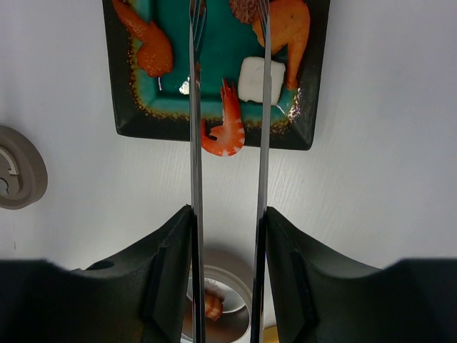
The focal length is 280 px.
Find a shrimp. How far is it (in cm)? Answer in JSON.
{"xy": [225, 128], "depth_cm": 27.4}
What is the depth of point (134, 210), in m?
0.37
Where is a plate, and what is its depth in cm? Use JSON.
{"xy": [164, 130], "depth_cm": 29.6}
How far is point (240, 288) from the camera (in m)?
0.32
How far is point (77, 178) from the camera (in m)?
0.37
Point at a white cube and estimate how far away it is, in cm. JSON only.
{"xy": [261, 80], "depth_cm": 24.9}
